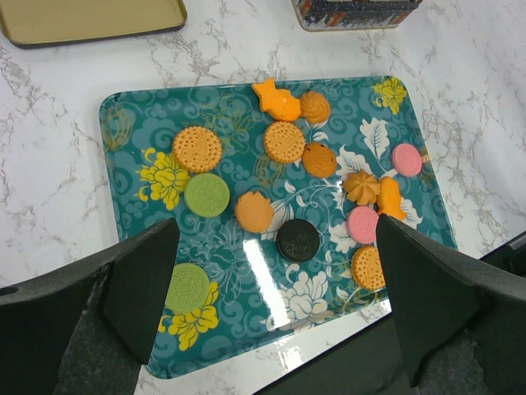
From the teal flowered tray @ [265, 298], is the gripper toward the right or left edge of the image?
a) right b) left
=> a
Which side of the black cookie are the jaws on in the picture, left or right?
a) left b) right
=> a
